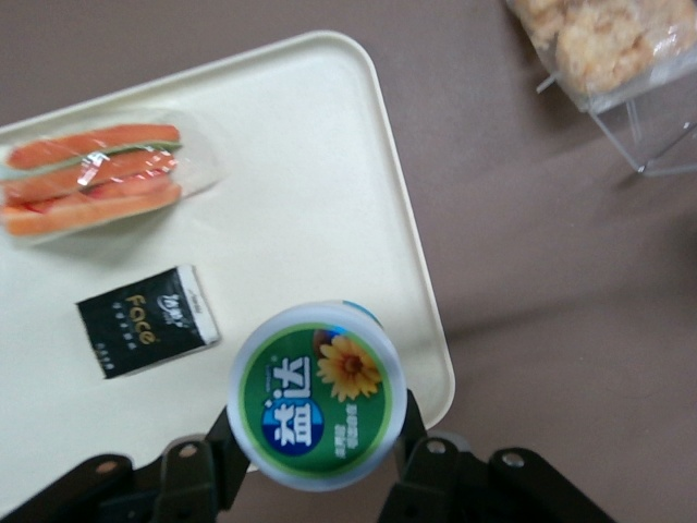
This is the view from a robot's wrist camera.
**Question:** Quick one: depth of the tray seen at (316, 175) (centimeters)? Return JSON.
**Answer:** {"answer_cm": 27.9}

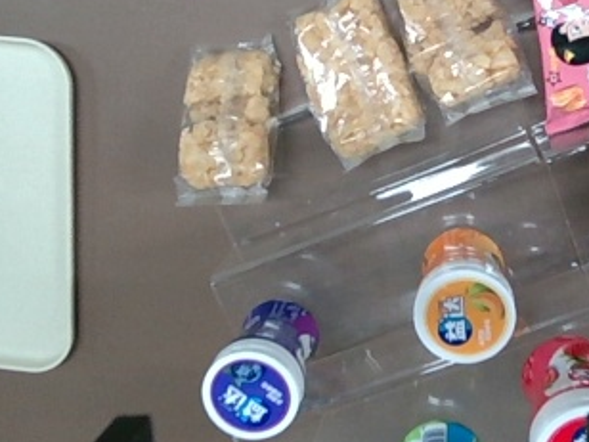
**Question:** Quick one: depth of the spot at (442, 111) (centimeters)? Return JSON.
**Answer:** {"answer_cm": 48.0}

